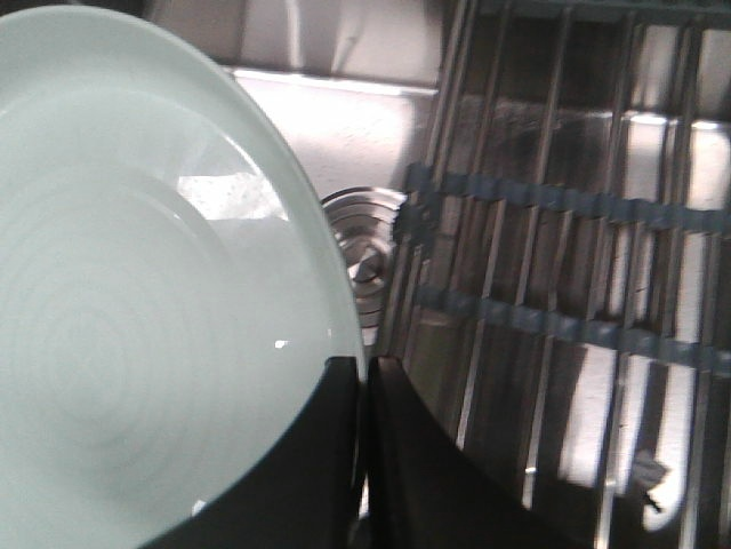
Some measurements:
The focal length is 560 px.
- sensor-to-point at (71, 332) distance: 15.8 cm
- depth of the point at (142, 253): 15.4 cm
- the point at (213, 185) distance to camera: 14.8 cm
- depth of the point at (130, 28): 13.6 cm
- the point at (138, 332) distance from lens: 15.3 cm
